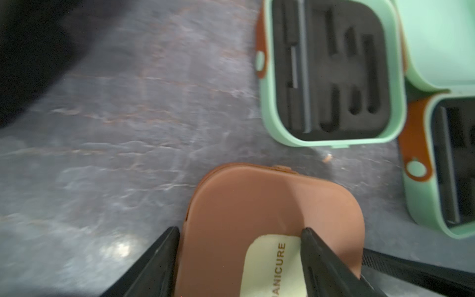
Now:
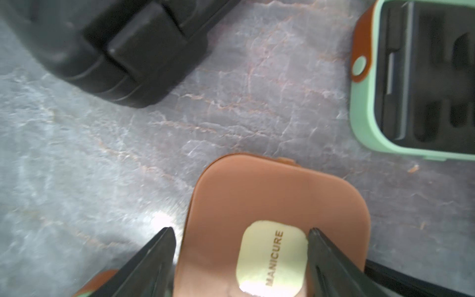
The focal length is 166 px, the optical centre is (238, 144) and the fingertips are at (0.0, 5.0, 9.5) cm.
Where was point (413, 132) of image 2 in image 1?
[318, 123]
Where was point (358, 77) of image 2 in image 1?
[261, 74]
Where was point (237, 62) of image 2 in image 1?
[123, 64]
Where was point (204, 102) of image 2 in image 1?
[82, 118]
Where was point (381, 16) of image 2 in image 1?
[272, 9]
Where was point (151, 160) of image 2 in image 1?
[8, 206]
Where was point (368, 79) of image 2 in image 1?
[268, 76]
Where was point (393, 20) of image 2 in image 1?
[288, 13]
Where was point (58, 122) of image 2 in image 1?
out of view
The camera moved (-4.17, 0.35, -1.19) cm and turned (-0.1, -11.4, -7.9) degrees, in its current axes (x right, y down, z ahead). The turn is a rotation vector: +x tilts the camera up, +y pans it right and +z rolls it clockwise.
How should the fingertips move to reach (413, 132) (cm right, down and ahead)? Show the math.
In image 1: (318, 123)
Lens distortion: small
Without the rotation = (318, 123) rotated by (0.1, 11.4, 7.9) degrees = (366, 135)
Shift in x = 366 - 413 = -47 px
Pixels from centre = 366 - 238 = 128 px
Depth = (focal length × move right - pixels from centre × move ahead) / shift = (166 × (-4.17) - 128 × (-1.19)) / (-47) = (-692.22 - (-152.32)) / (-47) = -539.9 / (-47) = 11.5 cm
Right of the camera = (x - centre x) × depth / focal length = (413 - 238) × 11.5 / 166 = 12.1 cm
Down from the camera = (y - centre y) × depth / focal length = (132 - 144) × 11.5 / 166 = -0.8 cm
From the fingertips = (right, down, depth) - fingertips = (12.1, -0.8, 11.5) - (0.0, 5.0, 9.5) = (12.1, -5.8, 2.0) cm
Is that point where the fingertips would close? no
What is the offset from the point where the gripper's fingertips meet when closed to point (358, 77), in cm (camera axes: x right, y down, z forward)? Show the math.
In image 1: (261, 74)
Lens distortion: small
Without the rotation = (261, 74) rotated by (0.1, 11.4, 7.9) degrees = (306, 76)
Shift in x = 306 - 358 = -52 px
Pixels from centre = 306 - 238 = 68 px
Depth = (focal length × move right - pixels from centre × move ahead) / shift = (166 × (-4.17) - 68 × (-1.19)) / (-52) = (-692.22 - (-80.92)) / (-52) = -611.3 / (-52) = 11.8 cm
Right of the camera ≈ 8.5 cm
Down from the camera ≈ -4.5 cm
From the fingertips = (right, down, depth) - fingertips = (8.5, -4.5, 11.8) - (0.0, 5.0, 9.5) = (8.5, -9.5, 2.3) cm
Is that point where the fingertips would close? no
